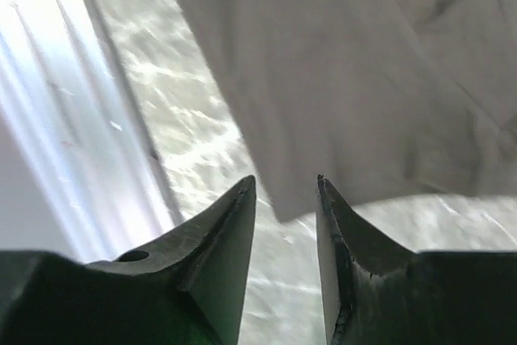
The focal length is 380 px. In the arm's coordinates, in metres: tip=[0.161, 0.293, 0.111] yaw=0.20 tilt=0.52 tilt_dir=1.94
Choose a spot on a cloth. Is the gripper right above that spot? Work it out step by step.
Cloth: at (388, 48)
Where the gripper would land: (307, 110)
Offset right in the picture ≈ 0.049 m
Offset up in the picture ≈ 0.039 m
Picture right, in the arm's axes = (cos(yaw), sin(yaw)) = (cos(0.20), sin(0.20)) = (0.980, 0.199)
Picture up, in the arm's axes = (-sin(yaw), cos(yaw)) = (-0.199, 0.980)
Move = offset right · picture right + offset up · picture up = 0.049 · (0.980, 0.199) + 0.039 · (-0.199, 0.980) = (0.040, 0.048) m
Goal = tip + move = (0.161, 0.293) + (0.040, 0.048) = (0.201, 0.341) m
Distance to move = √(0.040² + 0.048²) = 0.062 m
Lined up (within 0.02 m)? 0.062 ≥ 0.02, so no
